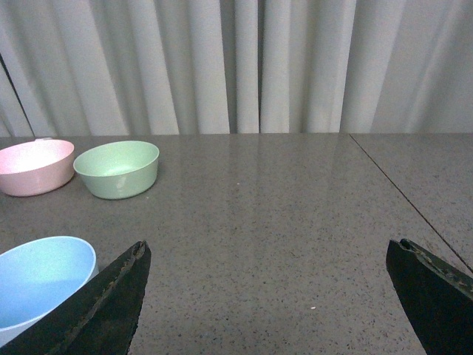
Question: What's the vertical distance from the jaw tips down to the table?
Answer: 154mm

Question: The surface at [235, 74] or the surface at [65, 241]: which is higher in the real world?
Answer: the surface at [235, 74]

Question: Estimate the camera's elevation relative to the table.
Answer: 223mm

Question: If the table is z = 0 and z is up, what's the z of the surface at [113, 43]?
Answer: 180mm

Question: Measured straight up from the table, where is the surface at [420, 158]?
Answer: 0mm

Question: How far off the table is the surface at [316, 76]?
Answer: 116mm

